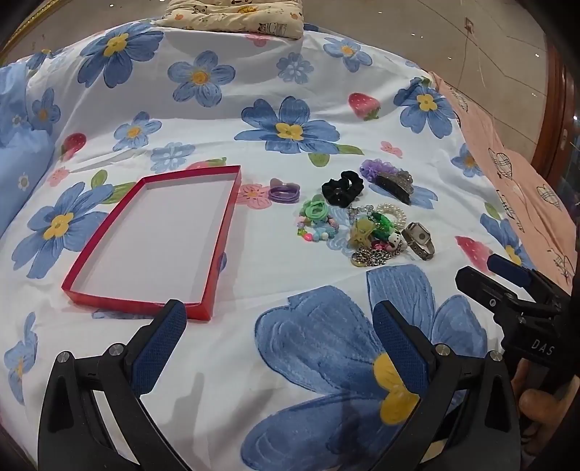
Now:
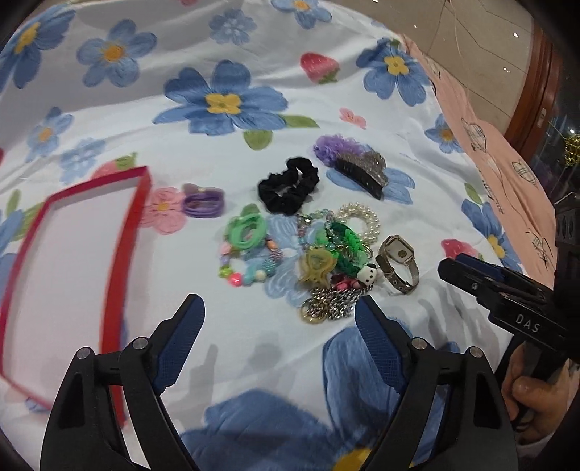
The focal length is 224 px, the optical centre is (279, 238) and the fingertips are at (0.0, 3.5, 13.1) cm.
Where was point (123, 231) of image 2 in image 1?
[227, 205]
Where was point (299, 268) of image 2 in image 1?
[350, 235]
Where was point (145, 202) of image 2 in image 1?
[238, 190]
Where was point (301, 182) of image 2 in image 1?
[351, 186]
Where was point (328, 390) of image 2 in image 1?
[370, 293]
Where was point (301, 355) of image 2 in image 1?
[352, 275]
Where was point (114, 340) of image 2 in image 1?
[218, 264]
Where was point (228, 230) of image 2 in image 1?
[303, 208]
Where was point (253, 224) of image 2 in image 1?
[320, 208]
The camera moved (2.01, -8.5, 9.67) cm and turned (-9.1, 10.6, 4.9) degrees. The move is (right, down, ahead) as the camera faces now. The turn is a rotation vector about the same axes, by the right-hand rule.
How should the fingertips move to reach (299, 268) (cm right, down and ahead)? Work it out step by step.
Same point in image 1: (350, 235)
Lens distortion: small
Corrected for the turn = (350, 235) rotated by (9.1, -10.6, -4.9) degrees = (305, 196)
Parallax in y = 196 - 268 = -72 px
Pixels from centre = 196 - 238 = -42 px
Depth = (focal length × move down - pixels from centre × move ahead) / parallax = (224 × (-8.5) - (-42) × 9.67) / (-72) = (-1904 - (-406.14)) / (-72) = -1497.86 / (-72) = 20.8 cm
Right of the camera = (x - centre x) × depth / focal length = (299 - 279) × 20.8 / 224 = 1.9 cm
Down from the camera = (y - centre y) × depth / focal length = (268 - 238) × 20.8 / 224 = 2.8 cm
From the fingertips = (right, down, depth) - fingertips = (1.9, 2.8, 20.8) - (0.0, 3.5, 13.1) = (1.9, -0.7, 7.7) cm
Between the fingers? no
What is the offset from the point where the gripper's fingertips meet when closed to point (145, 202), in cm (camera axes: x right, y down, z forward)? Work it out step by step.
Same point in image 1: (238, 190)
Lens distortion: too large to triangulate
Depth by eye ≈ 23.6 cm
Right of the camera ≈ -16.4 cm
Down from the camera ≈ -4.4 cm
From the fingertips = (right, down, depth) - fingertips = (-16.4, -4.4, 23.6) - (0.0, 3.5, 13.1) = (-16.4, -7.9, 10.5) cm
Between the fingers? no
